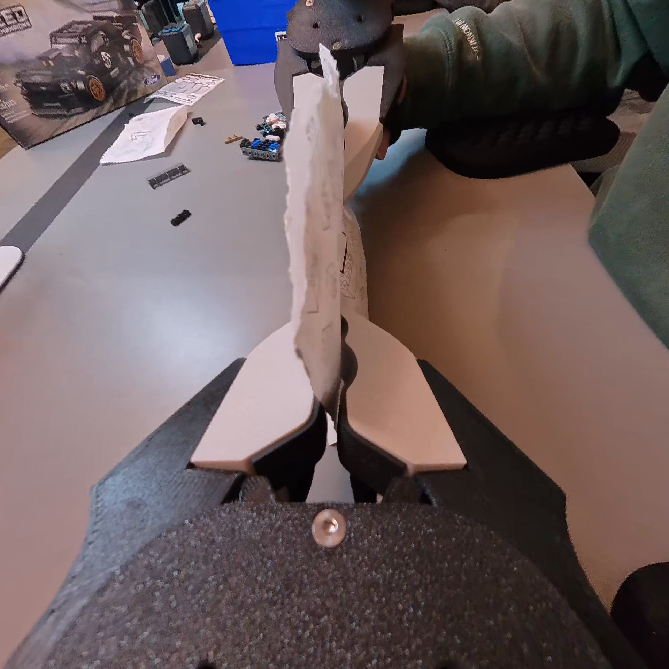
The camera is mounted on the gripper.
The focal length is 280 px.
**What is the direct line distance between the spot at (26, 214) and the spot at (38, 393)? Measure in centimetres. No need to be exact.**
28 cm

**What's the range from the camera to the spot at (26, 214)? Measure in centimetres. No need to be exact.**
34 cm

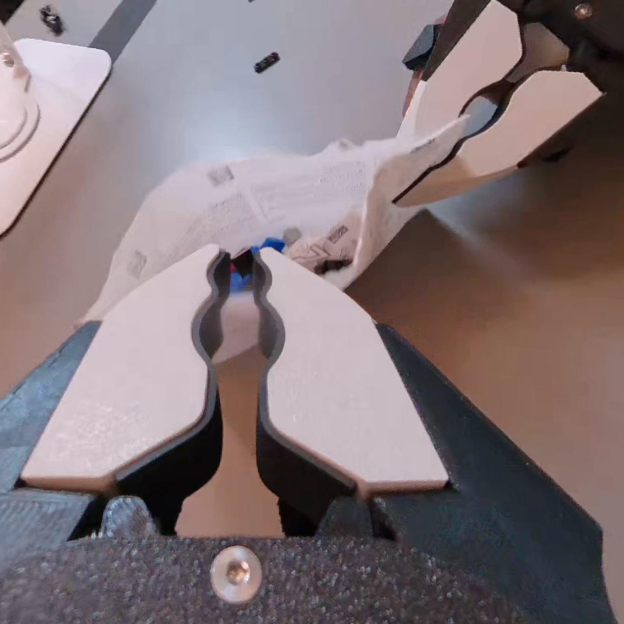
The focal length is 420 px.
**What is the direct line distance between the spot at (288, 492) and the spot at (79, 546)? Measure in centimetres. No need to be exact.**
4 cm

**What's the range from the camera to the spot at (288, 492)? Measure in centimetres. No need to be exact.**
8 cm

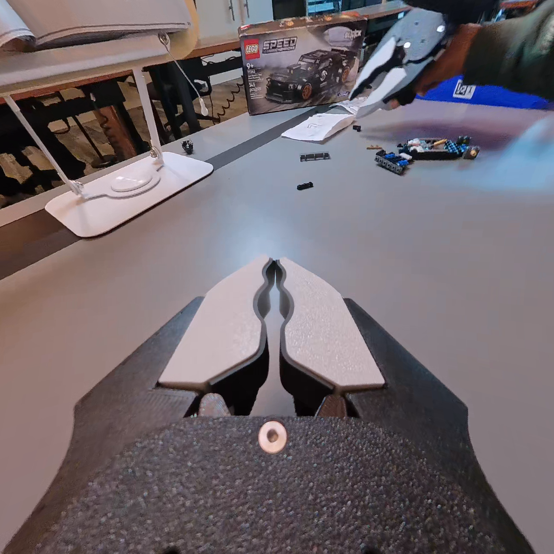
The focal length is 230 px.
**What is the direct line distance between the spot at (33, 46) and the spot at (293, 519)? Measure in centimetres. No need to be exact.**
38 cm

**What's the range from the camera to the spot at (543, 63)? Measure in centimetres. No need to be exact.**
28 cm

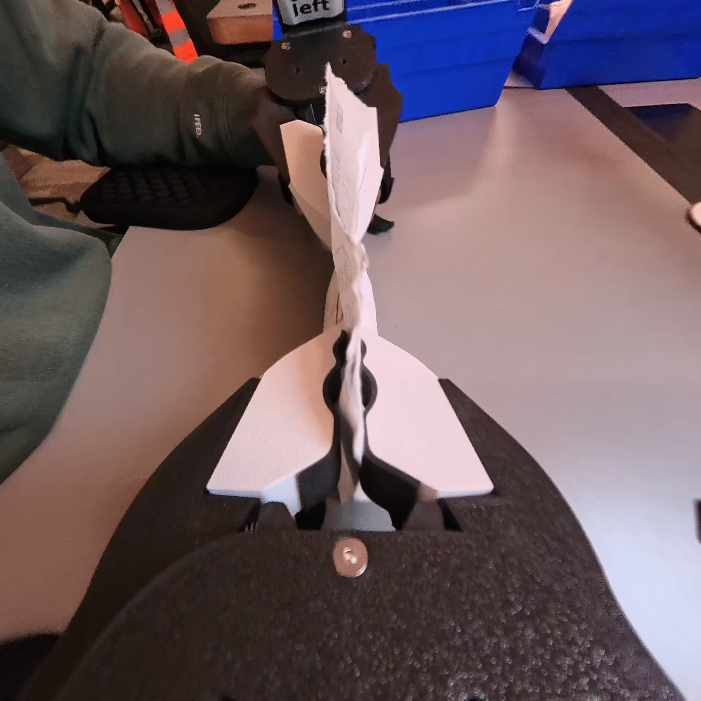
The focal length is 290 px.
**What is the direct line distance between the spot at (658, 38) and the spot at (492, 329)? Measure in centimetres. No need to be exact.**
53 cm

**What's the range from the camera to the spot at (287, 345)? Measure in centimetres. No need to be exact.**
22 cm

